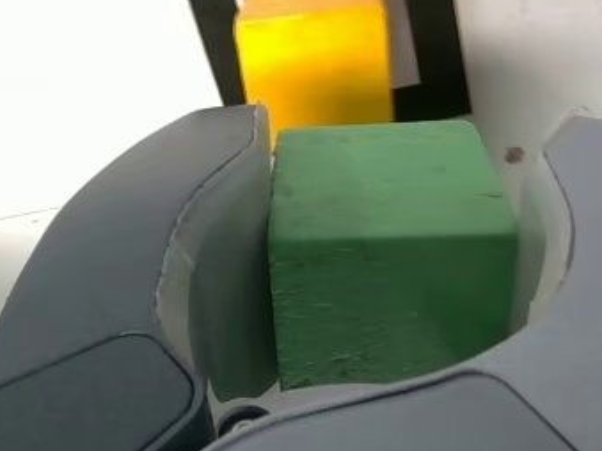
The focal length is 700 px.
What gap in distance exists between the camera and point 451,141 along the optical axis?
136mm

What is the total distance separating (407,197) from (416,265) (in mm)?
13

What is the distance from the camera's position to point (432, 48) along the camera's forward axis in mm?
265

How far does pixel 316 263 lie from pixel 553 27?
189 millimetres

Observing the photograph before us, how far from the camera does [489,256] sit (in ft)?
0.371

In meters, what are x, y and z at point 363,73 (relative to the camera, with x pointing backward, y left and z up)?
(-0.186, -0.017, 0.041)

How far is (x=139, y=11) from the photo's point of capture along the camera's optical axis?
26.1cm

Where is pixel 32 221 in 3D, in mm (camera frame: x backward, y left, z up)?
(-318, 125, 2)

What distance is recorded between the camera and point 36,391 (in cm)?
7.0

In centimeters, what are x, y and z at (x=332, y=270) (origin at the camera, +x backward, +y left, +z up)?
(-11.5, -0.5, -0.7)

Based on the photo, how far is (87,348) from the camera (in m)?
0.074

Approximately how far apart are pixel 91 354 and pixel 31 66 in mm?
234

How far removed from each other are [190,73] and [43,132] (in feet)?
0.236

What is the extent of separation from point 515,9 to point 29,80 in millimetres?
195

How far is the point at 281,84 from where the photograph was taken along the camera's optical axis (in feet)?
0.621

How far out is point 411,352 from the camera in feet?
0.400

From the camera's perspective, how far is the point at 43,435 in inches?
2.61
